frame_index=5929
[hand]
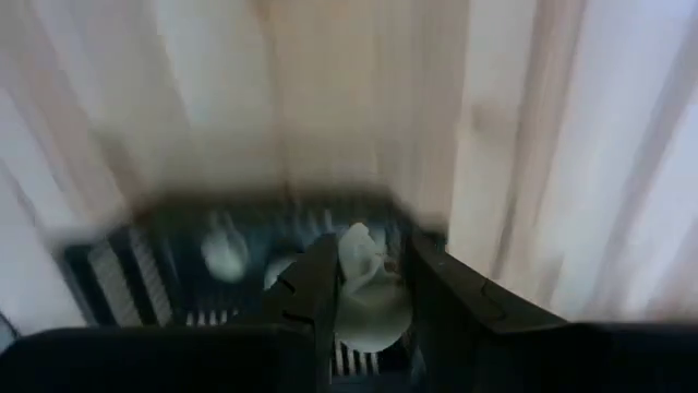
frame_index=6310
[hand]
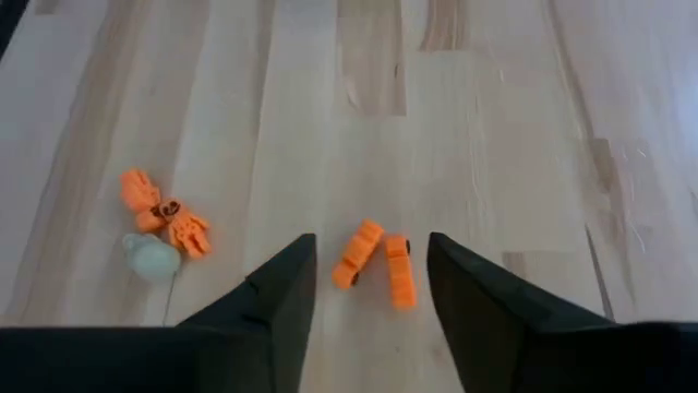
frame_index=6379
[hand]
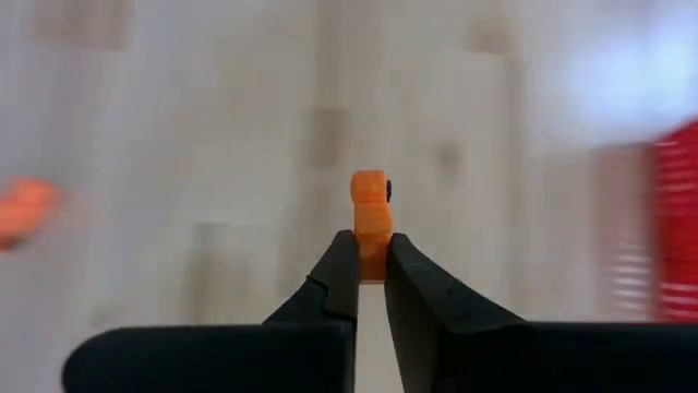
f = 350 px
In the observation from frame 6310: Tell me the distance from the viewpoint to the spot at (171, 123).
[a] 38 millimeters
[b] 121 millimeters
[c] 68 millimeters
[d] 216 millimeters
d
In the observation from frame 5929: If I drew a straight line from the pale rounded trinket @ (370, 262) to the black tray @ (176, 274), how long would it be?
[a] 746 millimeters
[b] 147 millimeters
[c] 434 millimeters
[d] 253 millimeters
b
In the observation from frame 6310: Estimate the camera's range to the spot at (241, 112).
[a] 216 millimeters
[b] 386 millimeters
a
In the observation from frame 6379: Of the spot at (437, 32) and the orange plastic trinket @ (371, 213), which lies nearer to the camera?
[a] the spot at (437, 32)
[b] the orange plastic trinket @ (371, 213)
b
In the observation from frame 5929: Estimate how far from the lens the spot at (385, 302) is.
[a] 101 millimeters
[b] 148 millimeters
a
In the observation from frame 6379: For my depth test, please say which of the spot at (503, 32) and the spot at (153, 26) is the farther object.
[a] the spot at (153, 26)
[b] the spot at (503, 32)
b
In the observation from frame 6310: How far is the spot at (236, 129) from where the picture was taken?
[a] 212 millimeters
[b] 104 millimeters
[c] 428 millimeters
a
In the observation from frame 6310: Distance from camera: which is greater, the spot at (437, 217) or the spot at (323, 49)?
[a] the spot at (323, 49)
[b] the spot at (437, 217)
a
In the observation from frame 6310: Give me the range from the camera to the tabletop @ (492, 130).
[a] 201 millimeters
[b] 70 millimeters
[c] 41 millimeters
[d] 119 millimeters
a
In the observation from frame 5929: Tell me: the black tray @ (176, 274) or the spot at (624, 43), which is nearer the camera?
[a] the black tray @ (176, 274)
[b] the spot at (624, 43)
b
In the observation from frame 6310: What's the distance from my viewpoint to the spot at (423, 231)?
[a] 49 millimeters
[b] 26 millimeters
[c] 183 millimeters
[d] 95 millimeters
c
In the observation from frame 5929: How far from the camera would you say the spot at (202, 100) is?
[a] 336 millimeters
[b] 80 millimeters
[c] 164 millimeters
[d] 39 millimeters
c
